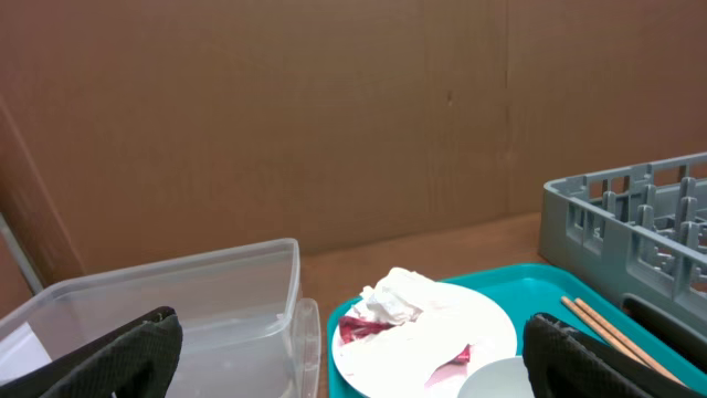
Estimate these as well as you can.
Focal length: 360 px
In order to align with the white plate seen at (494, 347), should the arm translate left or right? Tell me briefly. right
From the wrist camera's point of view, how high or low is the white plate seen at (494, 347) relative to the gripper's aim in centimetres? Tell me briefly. Around 21.1 centimeters down, I think.
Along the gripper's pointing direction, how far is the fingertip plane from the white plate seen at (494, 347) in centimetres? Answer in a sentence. It's 18.0 centimeters.
